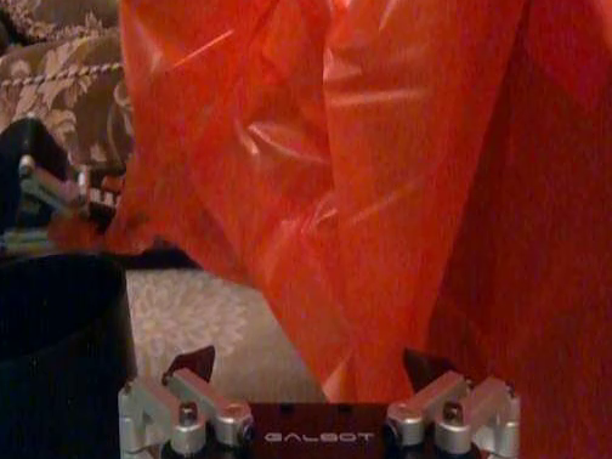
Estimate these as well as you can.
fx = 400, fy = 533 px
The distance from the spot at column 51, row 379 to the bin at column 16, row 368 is 3.3 cm.
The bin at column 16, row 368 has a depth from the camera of 35.6 cm.
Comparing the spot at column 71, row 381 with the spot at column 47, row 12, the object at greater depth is the spot at column 47, row 12.
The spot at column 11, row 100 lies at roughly 81.8 cm from the camera.
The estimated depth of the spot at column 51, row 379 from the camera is 37.8 cm.
